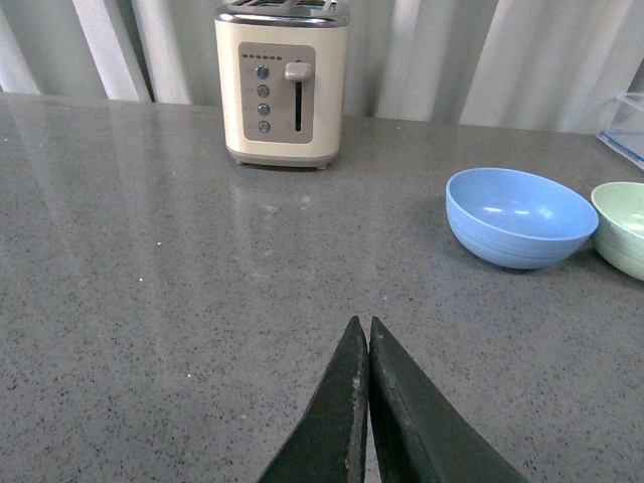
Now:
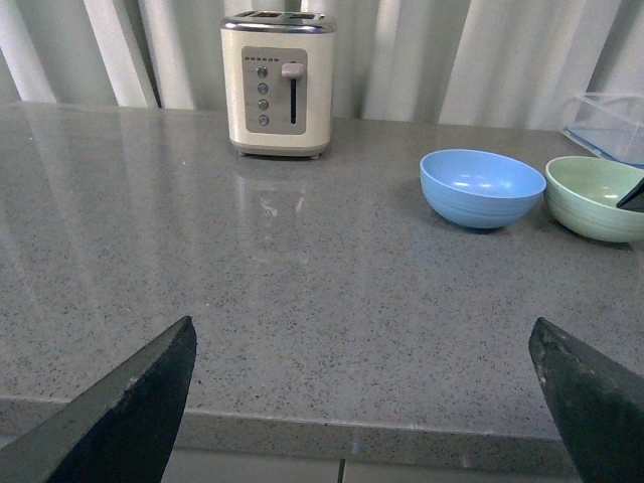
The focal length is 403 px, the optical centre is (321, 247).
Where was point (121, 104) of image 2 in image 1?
[110, 97]
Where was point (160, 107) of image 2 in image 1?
[153, 101]
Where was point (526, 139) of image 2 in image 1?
[557, 144]
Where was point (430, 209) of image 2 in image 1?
[455, 239]
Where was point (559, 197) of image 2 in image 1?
[611, 235]
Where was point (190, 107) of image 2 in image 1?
[186, 101]
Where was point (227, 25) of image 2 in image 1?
[223, 16]
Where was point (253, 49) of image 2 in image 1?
[252, 46]
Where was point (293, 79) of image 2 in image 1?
[298, 82]
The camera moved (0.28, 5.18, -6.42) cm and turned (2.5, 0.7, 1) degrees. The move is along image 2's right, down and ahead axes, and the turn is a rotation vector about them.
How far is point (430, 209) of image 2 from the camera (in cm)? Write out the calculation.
Match in image 1: (455, 239)
Lens distortion: small
With the camera's turn undone = (455, 239) rotated by (-2.5, -0.7, -1) degrees = (450, 254)
Disparity in y = 254 − 209 = 45 px
Pixels from centre = 254 − 247 = 7 px
Depth = (focal length × move down − pixels from centre × move ahead) / disparity = (403 × 5.18 − 7 × (-6.42)) / 45 = (2087.54 − (-44.94)) / 45 = 2132.48 / 45 = 47.4 cm
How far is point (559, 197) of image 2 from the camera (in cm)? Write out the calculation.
Match in image 1: (611, 235)
Lens distortion: small
With the camera's turn undone = (611, 235) rotated by (-2.5, -0.7, -1) degrees = (603, 248)
Disparity in y = 248 − 197 = 51 px
Pixels from centre = 248 − 247 = 1 px
Depth = (focal length × move down − pixels from centre × move ahead) / disparity = (403 × 5.18 − 1 × (-6.42)) / 51 = (2087.54 − (-6.42)) / 51 = 2093.96 / 51 = 41.1 cm
